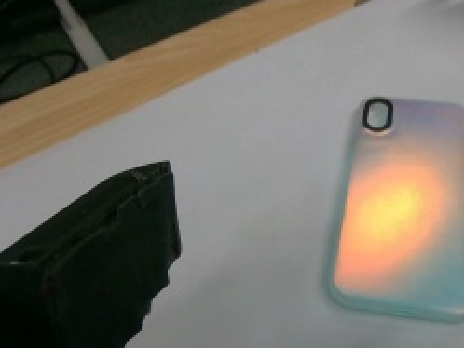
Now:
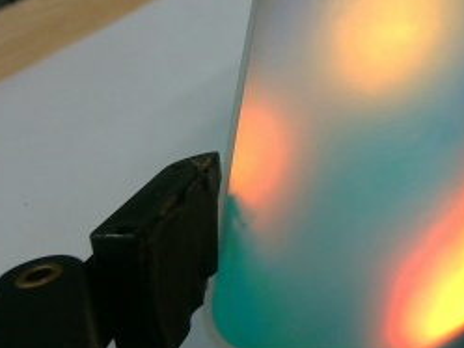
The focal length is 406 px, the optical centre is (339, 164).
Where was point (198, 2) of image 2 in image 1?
[266, 66]
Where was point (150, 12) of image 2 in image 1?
[225, 72]
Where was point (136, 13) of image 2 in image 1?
[214, 73]
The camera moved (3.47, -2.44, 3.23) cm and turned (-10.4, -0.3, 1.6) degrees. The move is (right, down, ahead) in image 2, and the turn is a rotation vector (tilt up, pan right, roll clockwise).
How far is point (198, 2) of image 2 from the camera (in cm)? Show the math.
In image 1: (266, 66)
Lens distortion: small
Corrected for the turn = (266, 66) rotated by (10.4, 0.3, -1.6) degrees = (260, -14)
Parallax in x = 260 − 198 = 62 px
Pixels from centre = 260 − 339 = -79 px
Depth = (focal length × move right − pixels from centre × move ahead) ÷ parallax = (406 × 3.47 − (-79) × 3.23) ÷ 62 = (1408.82 − (-255.17)) ÷ 62 = 1663.99 ÷ 62 = 26.8 cm
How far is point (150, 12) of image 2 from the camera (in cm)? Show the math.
In image 1: (225, 72)
Lens distortion: small
Corrected for the turn = (225, 72) rotated by (10.4, 0.3, -1.6) degrees = (217, -6)
Parallax in x = 217 − 150 = 67 px
Pixels from centre = 217 − 339 = -122 px
Depth = (focal length × move right − pixels from centre × move ahead) ÷ parallax = (406 × 3.47 − (-122) × 3.23) ÷ 67 = (1408.82 − (-394.06)) ÷ 67 = 1802.88 ÷ 67 = 26.9 cm
